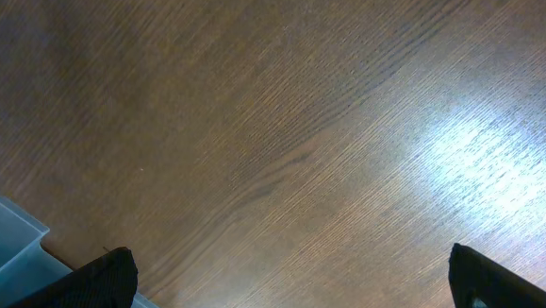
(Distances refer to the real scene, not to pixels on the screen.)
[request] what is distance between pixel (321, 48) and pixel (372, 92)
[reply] 6.2 centimeters
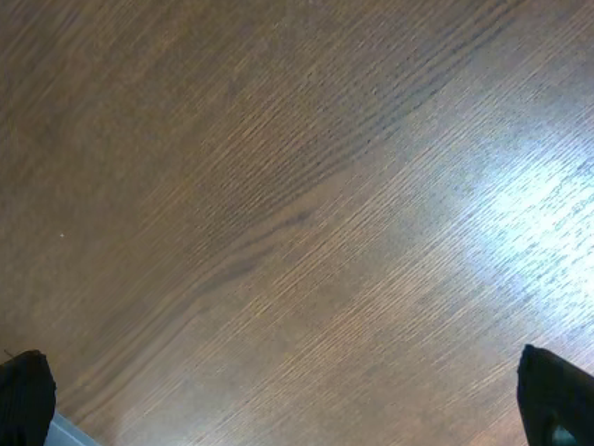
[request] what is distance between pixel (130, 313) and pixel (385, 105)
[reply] 22.0 centimeters
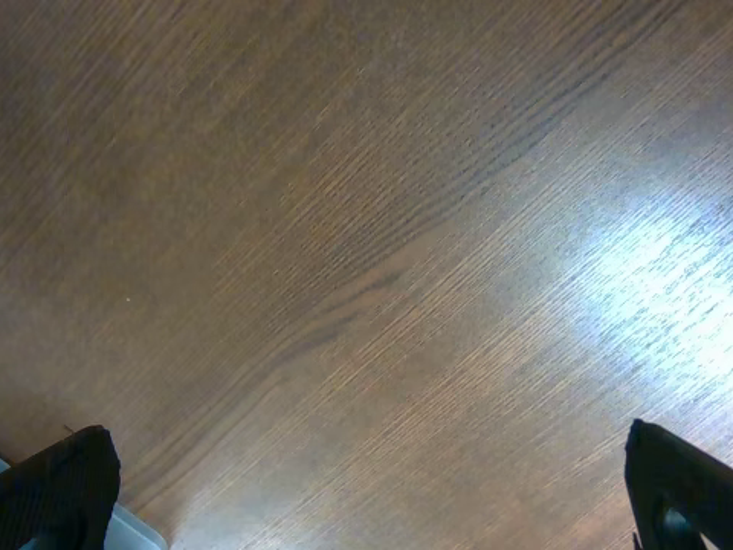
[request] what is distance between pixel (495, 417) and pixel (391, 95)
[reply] 21.1 centimeters
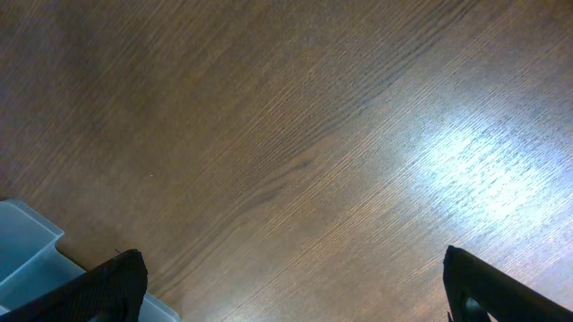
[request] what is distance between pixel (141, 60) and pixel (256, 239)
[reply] 21.5 centimeters
